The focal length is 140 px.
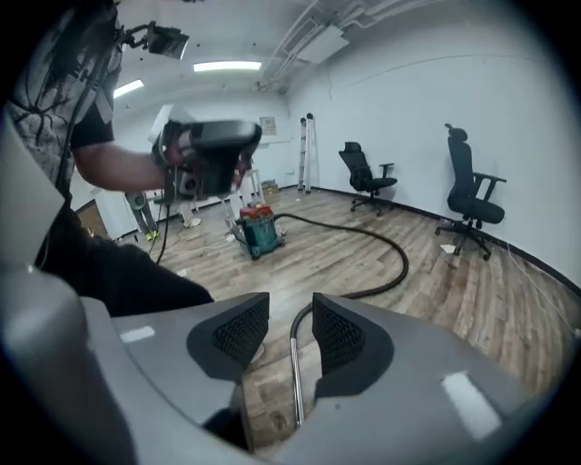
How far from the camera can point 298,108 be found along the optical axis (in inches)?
118.54

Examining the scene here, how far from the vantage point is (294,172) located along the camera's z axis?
4.164m

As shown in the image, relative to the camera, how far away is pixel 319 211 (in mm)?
2125

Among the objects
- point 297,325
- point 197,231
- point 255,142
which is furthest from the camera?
point 197,231

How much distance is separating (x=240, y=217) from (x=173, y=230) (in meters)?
2.233

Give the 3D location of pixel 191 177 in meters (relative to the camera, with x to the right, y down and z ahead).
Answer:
(-0.131, -0.066, 0.154)

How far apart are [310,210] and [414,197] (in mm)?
1618

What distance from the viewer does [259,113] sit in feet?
10.367

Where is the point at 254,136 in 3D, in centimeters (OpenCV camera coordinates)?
(-3.8, -9.8, 13.1)

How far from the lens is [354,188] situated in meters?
1.965

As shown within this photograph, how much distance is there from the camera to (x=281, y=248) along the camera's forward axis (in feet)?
4.362

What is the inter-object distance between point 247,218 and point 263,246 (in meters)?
0.300

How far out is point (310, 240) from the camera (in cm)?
139.4

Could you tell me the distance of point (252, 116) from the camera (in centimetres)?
313.8

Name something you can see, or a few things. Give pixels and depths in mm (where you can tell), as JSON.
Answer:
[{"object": "ladder", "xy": [309, 149], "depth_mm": 3063}, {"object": "wand", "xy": [294, 372]}, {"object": "vacuum cleaner", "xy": [258, 229], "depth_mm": 1151}]

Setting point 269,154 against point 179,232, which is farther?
point 269,154

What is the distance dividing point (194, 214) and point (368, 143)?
4.065 metres

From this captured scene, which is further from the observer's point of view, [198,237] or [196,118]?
[196,118]
